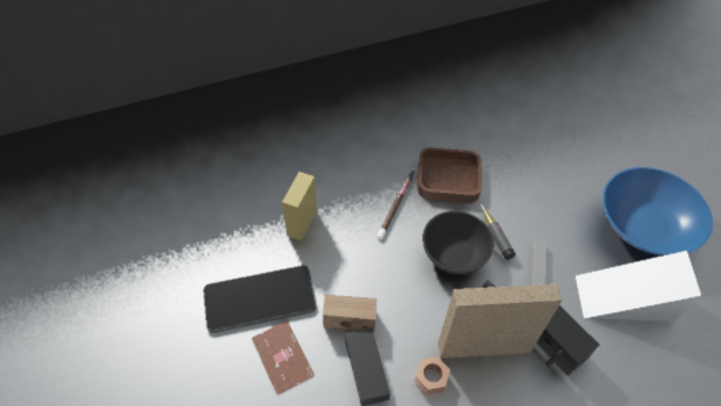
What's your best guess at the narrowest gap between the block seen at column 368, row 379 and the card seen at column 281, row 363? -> 48 mm
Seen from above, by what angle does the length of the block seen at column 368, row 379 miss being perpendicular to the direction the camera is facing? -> 76°
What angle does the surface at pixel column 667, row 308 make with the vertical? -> 0°
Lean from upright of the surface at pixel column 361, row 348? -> 90°
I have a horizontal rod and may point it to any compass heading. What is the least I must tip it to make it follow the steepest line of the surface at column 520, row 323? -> 90°
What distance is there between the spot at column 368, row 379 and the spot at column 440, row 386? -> 90 mm
